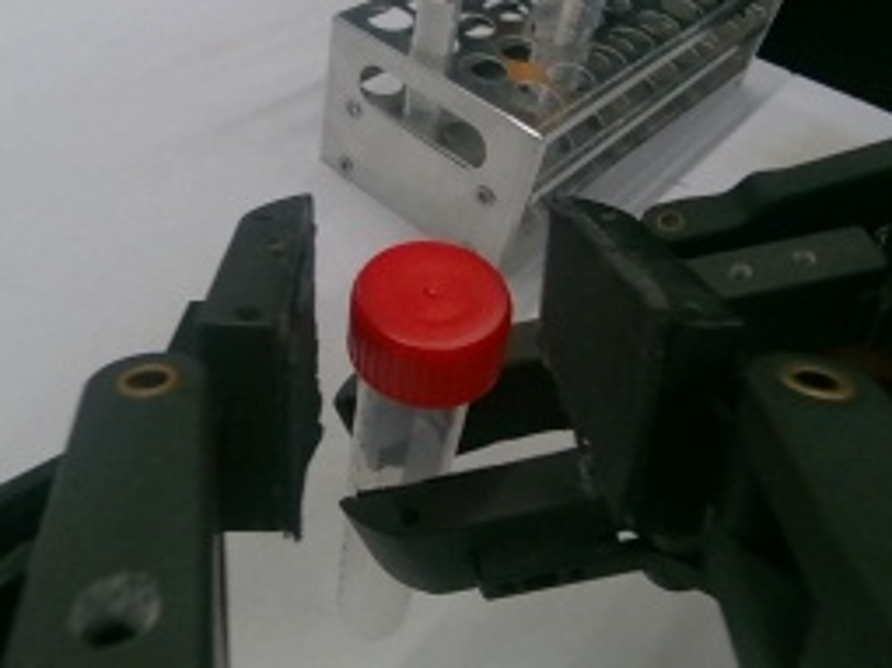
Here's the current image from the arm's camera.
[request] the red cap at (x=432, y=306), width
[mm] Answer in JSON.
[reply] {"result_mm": 21}
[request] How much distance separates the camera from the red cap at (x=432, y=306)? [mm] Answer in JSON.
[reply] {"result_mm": 102}
